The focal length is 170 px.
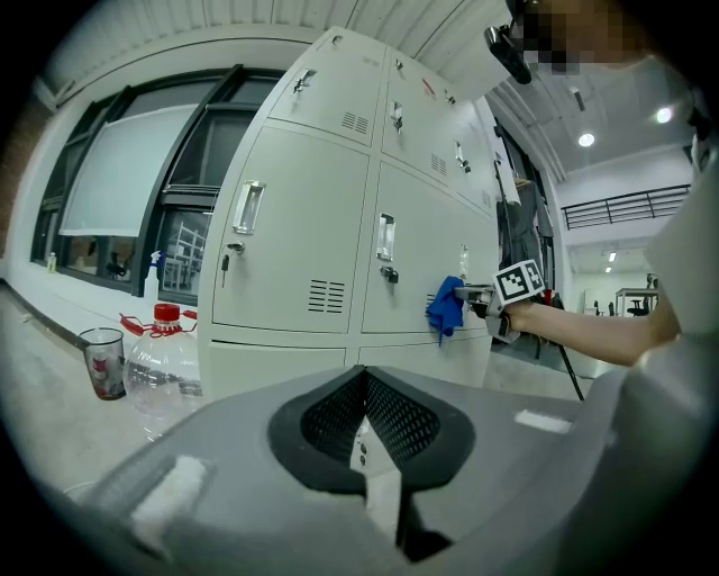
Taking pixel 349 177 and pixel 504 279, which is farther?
pixel 349 177

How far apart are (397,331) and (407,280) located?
12.2 cm

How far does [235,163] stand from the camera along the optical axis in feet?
0.790

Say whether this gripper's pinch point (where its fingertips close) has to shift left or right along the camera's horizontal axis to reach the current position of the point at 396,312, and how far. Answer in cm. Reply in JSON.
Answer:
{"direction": "right", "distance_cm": 7.3}

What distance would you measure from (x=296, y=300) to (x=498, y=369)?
126.5 centimetres

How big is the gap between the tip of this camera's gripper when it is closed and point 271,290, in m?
0.243

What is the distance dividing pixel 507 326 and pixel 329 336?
37.2cm

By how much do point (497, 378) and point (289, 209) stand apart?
1373mm

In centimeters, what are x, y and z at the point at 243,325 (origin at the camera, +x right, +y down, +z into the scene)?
(-20.7, 7.0, 26.1)

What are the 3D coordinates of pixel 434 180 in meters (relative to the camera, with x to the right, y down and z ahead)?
(0.219, -0.314, 0.436)

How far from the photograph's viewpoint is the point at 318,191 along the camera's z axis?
31.1 centimetres

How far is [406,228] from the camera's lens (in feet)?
1.294

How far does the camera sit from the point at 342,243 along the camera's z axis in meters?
0.333

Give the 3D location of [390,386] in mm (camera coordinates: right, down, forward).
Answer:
(16, 53, 82)

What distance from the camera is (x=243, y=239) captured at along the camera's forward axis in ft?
0.851

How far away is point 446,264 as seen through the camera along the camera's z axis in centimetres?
45.0

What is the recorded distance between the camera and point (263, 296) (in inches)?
10.85

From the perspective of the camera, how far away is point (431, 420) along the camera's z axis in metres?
0.056

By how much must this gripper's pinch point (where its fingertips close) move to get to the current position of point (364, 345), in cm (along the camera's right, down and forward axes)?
(0.0, 7.6, 24.4)

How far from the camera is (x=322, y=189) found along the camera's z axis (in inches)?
12.39

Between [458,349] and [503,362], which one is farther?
[503,362]

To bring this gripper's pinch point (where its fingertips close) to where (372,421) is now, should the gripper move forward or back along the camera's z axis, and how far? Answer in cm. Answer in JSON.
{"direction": "back", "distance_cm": 1.8}

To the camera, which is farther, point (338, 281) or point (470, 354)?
point (470, 354)

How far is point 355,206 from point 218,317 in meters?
0.342

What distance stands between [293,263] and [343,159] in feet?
0.855

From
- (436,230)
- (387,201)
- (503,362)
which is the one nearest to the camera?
(387,201)

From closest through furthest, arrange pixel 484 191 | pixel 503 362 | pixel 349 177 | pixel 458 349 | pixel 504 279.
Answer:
pixel 504 279 → pixel 349 177 → pixel 458 349 → pixel 484 191 → pixel 503 362
